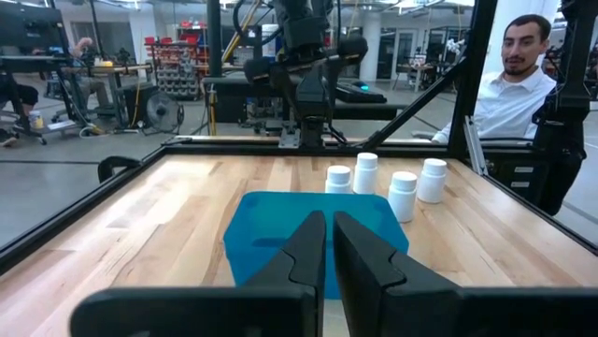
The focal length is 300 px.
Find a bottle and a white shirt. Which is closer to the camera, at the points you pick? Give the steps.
Bottle: pixel (404, 183), depth ~ 45.2 cm
White shirt: pixel (509, 101), depth ~ 113.7 cm
Comparison: 45.2 < 113.7
Closer to the camera: bottle
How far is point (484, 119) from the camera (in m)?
1.189
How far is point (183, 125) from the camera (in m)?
3.488
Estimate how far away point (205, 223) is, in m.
0.479
